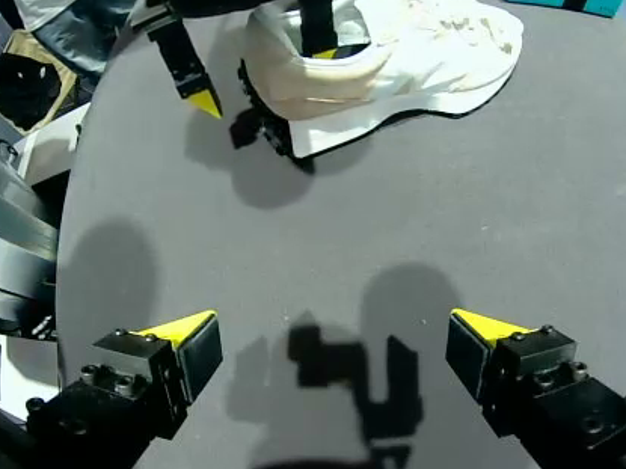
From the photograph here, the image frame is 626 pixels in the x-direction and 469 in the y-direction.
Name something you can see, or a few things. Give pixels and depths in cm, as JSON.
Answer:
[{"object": "white shoe", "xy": [403, 42], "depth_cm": 18.8}]

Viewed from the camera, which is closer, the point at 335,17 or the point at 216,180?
the point at 335,17

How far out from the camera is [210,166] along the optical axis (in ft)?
0.904

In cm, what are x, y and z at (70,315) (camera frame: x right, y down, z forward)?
(-24.6, 8.9, 24.7)

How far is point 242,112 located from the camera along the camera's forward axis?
11.47 inches

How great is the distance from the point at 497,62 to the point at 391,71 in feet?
0.397

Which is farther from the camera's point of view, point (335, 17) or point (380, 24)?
point (335, 17)

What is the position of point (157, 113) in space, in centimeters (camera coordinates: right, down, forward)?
(-17.6, -12.9, 30.9)

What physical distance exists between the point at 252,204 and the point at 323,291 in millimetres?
92

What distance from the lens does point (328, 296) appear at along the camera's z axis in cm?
22.8

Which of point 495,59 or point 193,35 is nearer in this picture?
point 495,59

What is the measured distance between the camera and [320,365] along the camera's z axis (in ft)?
0.699

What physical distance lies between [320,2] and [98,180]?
287 mm

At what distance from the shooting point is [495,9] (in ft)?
0.707

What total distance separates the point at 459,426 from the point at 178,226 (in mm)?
274

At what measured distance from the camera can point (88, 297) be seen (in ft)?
0.824

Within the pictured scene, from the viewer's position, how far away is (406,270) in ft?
0.741

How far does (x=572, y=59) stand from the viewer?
0.267 metres
